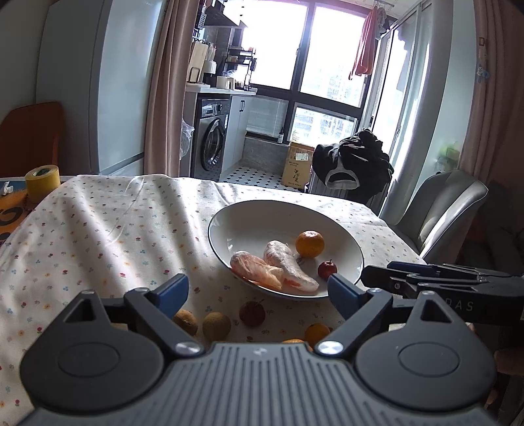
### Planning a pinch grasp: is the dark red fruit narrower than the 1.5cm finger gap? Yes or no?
No

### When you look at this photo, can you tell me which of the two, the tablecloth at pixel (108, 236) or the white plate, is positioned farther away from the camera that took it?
The white plate

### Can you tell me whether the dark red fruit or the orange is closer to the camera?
The dark red fruit

